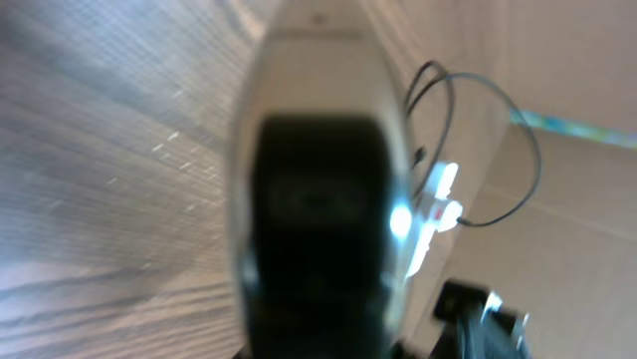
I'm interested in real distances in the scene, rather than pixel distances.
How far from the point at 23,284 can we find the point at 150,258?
2.27 inches

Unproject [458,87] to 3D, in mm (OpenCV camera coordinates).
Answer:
(214, -143, 497)

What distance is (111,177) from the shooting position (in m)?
0.16

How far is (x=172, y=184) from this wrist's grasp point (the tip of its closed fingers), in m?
0.13

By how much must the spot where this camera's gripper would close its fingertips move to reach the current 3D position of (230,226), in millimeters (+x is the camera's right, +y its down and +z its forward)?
(-63, 0, 139)

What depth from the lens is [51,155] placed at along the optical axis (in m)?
0.14

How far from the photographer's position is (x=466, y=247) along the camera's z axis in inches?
35.78

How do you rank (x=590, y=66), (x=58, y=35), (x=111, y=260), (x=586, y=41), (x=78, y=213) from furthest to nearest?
(x=590, y=66) > (x=586, y=41) > (x=111, y=260) > (x=78, y=213) > (x=58, y=35)

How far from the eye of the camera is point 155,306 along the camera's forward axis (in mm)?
208

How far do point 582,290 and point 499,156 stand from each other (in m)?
0.39

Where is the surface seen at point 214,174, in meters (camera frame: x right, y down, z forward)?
(-0.067, -0.004, 0.208)

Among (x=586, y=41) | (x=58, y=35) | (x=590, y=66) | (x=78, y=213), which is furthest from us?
(x=590, y=66)

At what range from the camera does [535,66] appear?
0.69 m

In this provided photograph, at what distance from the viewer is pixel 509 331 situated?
0.26m

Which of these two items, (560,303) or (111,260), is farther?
(560,303)

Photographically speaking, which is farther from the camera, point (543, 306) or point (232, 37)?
point (543, 306)

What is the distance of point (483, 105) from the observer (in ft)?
2.11

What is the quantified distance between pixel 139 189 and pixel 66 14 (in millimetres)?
85

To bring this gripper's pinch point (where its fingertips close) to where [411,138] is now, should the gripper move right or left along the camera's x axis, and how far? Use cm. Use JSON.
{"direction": "right", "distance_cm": 12.2}

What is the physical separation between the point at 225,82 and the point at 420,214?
1.398ft

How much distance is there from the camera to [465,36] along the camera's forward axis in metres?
0.45

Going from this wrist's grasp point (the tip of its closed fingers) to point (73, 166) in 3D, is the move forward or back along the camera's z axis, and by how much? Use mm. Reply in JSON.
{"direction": "forward", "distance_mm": 51}

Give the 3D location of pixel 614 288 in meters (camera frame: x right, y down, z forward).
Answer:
(0.678, 0.249, 0.737)

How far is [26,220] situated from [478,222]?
38.07 inches

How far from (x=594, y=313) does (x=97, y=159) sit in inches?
39.37

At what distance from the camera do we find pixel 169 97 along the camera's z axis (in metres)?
0.17

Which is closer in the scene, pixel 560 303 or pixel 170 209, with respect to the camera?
pixel 170 209
